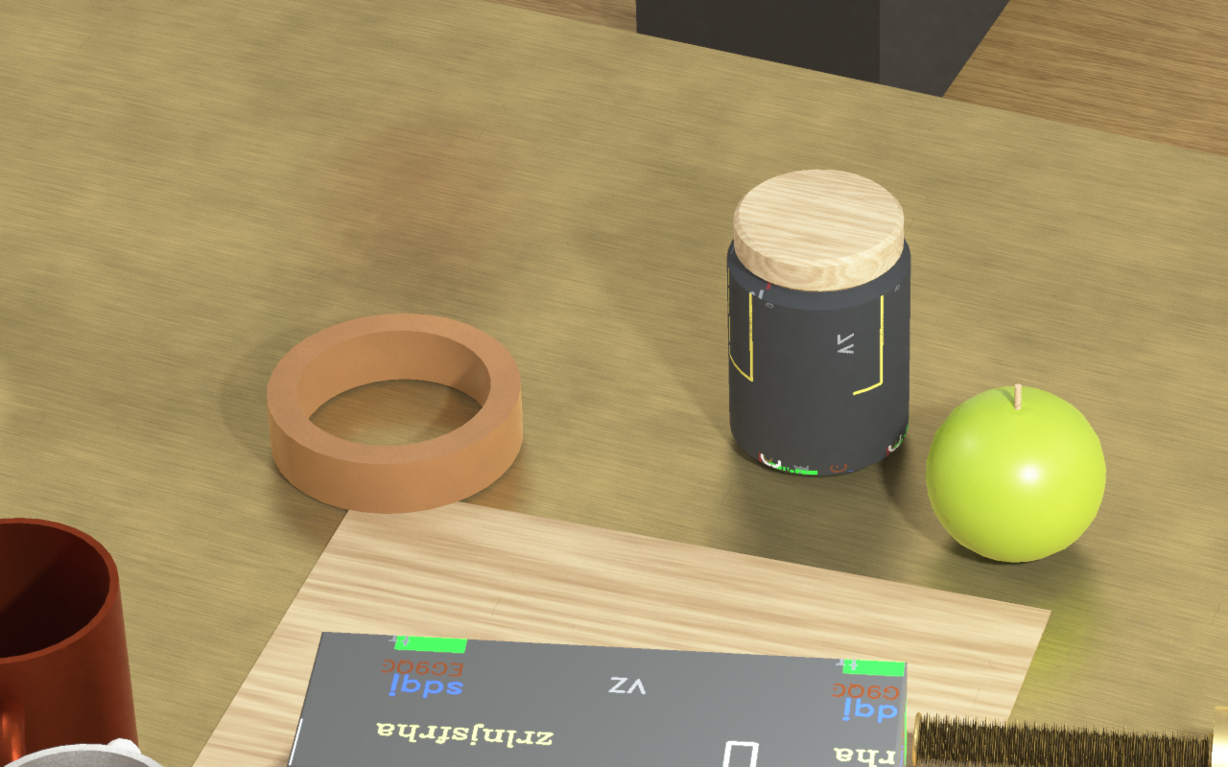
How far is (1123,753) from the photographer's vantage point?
161.5cm

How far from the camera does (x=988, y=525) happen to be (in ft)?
5.62

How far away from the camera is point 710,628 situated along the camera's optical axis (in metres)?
1.72

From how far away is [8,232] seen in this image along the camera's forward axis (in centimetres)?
194.3

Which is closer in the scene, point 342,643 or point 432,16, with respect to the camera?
point 342,643

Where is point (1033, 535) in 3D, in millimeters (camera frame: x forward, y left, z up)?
(1713, -156, -56)

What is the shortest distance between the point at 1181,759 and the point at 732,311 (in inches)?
10.55

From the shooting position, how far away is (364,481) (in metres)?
1.77

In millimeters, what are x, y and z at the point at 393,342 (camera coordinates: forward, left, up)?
(1838, 88, 16)

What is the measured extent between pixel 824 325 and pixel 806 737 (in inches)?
16.48

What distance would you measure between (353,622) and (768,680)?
0.39m

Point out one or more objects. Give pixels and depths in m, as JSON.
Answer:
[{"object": "jar", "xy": [818, 323], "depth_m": 1.739}]

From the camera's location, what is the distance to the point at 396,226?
1.94 metres

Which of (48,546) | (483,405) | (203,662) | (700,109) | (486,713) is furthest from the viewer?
(700,109)

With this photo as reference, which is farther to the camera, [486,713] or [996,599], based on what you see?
[996,599]

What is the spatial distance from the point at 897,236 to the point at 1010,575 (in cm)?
13.5

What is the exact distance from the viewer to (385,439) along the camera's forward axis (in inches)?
71.58

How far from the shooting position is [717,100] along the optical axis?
2.01 meters
